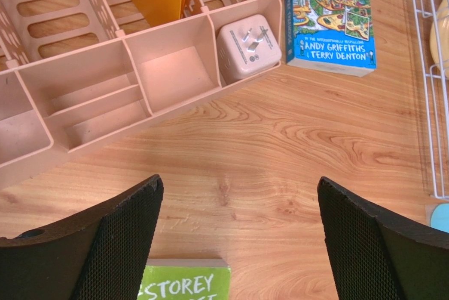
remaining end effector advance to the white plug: 19.0 cm
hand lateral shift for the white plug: right by 0.8 cm
